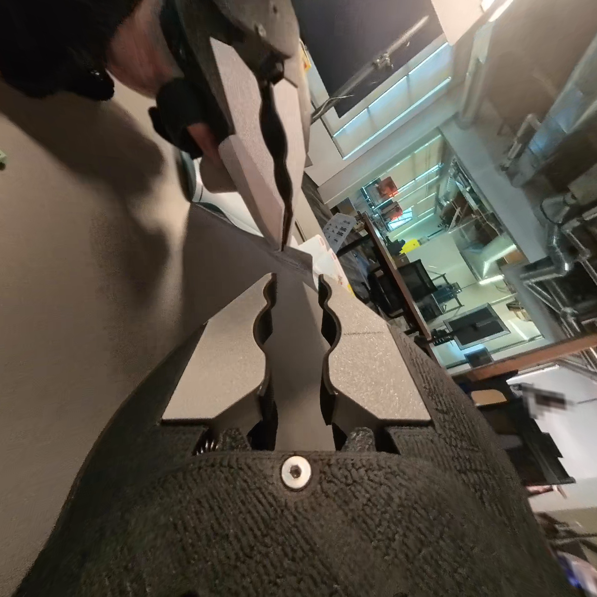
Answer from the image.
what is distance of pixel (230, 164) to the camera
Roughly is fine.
13 cm from the camera.

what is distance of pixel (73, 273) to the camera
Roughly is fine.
11 cm from the camera.

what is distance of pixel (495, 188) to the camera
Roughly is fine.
416 cm from the camera.

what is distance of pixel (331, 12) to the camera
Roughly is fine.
142 cm from the camera.

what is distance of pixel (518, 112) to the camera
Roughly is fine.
365 cm from the camera.

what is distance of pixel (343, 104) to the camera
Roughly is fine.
197 cm from the camera.

